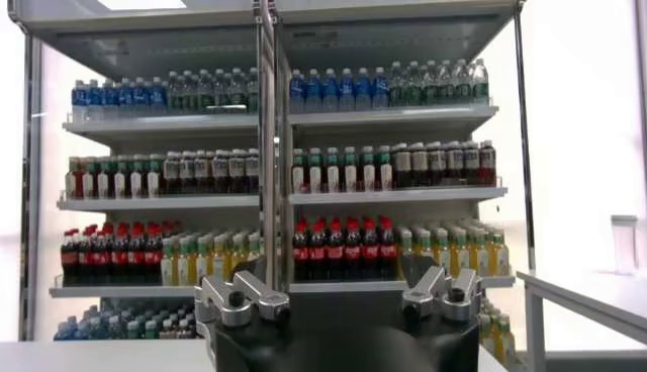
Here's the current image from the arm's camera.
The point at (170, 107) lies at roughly 1.4 metres from the camera.
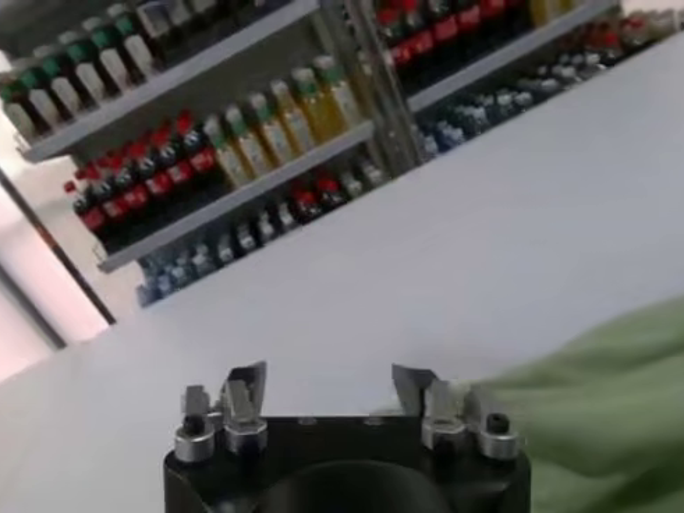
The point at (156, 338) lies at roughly 0.5 metres from the camera.
